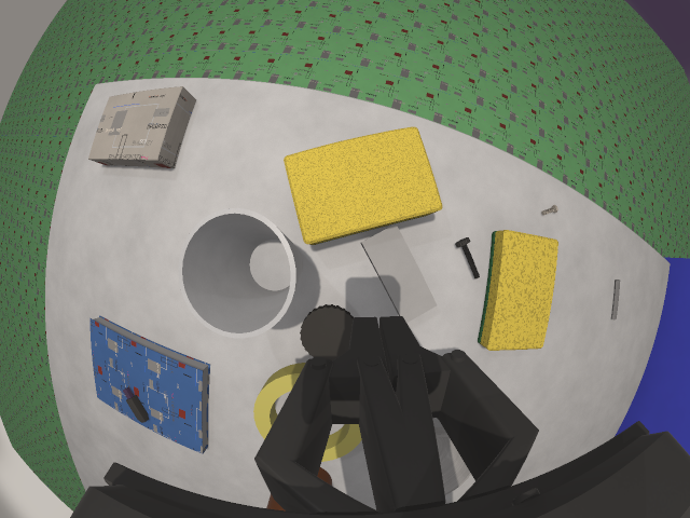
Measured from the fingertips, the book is 27.2 cm away.
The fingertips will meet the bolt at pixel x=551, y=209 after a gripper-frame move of 21.1 cm right, 4.6 cm up and 14.7 cm forward.
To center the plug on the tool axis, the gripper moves 25.1 cm left and 16.0 cm down.
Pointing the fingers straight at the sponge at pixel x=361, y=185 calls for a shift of 0.1 cm left and 5.8 cm up.
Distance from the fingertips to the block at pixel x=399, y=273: 12.5 cm.
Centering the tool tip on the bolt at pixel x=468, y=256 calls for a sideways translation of 10.0 cm right.
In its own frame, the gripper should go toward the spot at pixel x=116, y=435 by 35.6 cm left and 26.3 cm down.
